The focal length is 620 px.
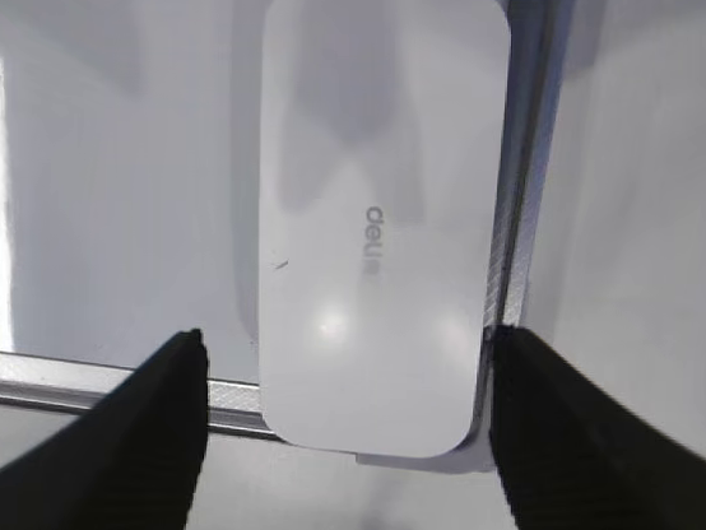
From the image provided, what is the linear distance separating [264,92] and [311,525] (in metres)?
0.17

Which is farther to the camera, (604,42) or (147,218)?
(147,218)

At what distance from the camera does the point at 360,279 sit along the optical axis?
167 millimetres

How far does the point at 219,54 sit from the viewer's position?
0.19 m

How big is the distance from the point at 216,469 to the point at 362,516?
58mm

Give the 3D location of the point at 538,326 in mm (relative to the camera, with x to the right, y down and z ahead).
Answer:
(63, 21, 213)

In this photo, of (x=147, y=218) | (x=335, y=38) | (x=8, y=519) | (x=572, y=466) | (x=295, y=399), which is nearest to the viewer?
(x=8, y=519)

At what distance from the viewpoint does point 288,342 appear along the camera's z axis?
0.578 feet

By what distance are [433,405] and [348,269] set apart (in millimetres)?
48

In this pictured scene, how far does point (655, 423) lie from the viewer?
221mm

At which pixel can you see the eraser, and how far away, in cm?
(375, 221), 16.2 cm

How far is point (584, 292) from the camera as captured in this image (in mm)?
208

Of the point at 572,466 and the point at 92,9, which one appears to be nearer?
the point at 572,466

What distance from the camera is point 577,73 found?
18.7 centimetres

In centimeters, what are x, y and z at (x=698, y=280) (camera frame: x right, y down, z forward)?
(11.2, 0.5, 20.4)

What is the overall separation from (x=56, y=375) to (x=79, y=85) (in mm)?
99

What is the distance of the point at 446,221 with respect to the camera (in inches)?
6.34

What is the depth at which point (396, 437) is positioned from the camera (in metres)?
0.19
